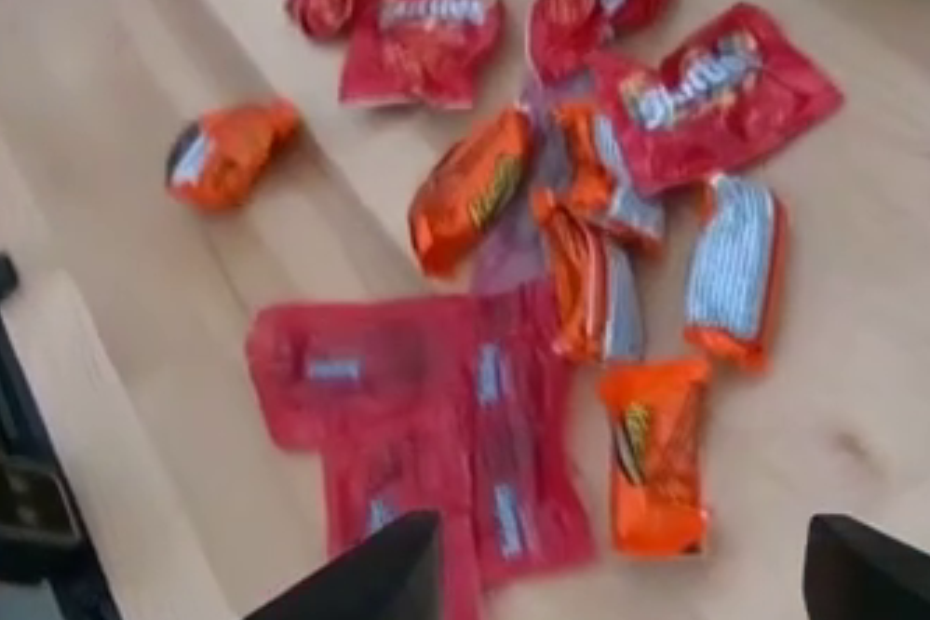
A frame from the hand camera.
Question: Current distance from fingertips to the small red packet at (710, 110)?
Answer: 0.257 m.

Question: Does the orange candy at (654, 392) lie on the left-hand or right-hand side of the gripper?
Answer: Right.

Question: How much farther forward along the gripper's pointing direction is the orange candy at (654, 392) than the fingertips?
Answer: 0.184 m.

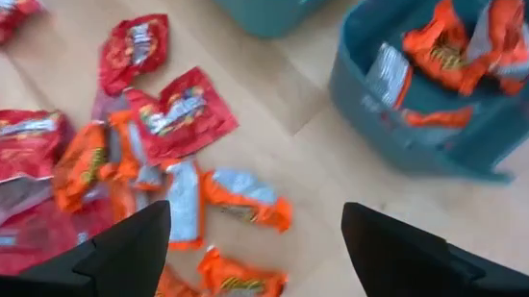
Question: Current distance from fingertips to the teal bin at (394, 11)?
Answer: 0.236 m.

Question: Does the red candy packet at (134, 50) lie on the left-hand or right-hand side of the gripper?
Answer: Left.

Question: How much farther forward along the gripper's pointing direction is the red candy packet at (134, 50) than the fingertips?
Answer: 0.192 m.

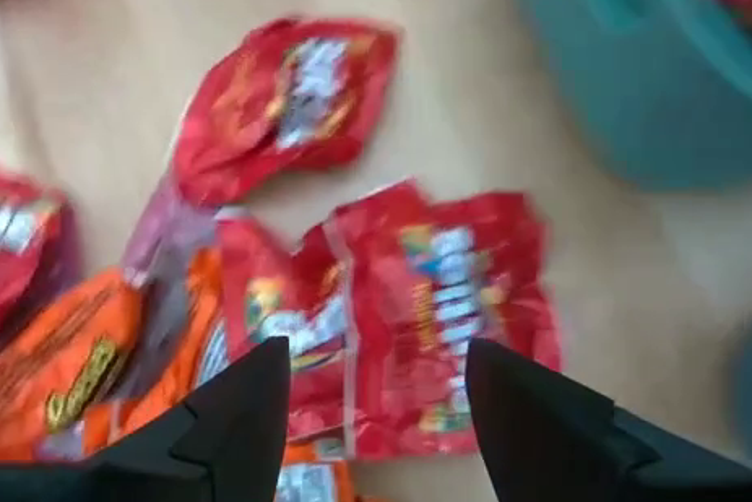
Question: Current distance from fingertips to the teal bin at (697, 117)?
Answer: 0.089 m.

